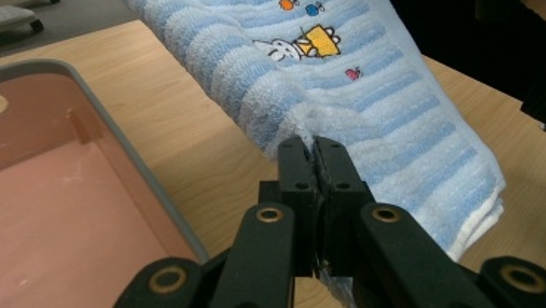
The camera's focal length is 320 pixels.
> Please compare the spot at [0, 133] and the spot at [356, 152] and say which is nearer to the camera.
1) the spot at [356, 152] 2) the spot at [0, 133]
1
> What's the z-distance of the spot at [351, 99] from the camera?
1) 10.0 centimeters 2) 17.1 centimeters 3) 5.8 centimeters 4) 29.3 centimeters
2
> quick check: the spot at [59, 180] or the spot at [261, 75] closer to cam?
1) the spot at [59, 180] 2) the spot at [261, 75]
2
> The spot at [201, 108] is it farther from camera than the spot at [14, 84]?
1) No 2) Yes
2
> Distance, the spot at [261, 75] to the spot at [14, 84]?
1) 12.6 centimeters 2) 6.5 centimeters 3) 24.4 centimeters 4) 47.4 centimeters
3
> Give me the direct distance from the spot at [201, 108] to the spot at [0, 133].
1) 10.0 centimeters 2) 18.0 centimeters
2
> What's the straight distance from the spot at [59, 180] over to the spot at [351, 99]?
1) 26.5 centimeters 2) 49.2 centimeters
1
